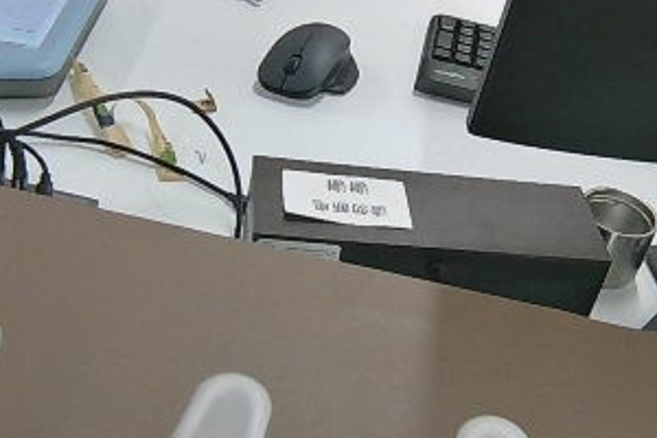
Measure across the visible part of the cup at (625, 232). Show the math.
Actual size ≈ 6.6 cm
Edges: (617, 189), (634, 279)
Size in pixels = √((634 − 617)² + (279 − 189)²) = 92 px
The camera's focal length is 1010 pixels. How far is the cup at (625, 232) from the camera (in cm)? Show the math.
Depth = focal length × actual size ÷ size in pixels = 1010 × 6.6 ÷ 92 = 72.5 cm
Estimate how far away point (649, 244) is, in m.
0.708
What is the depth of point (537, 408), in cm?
47.5
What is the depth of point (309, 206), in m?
0.622
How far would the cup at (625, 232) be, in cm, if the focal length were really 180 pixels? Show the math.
Depth = focal length × actual size ÷ size in pixels = 180 × 6.6 ÷ 92 = 12.9 cm
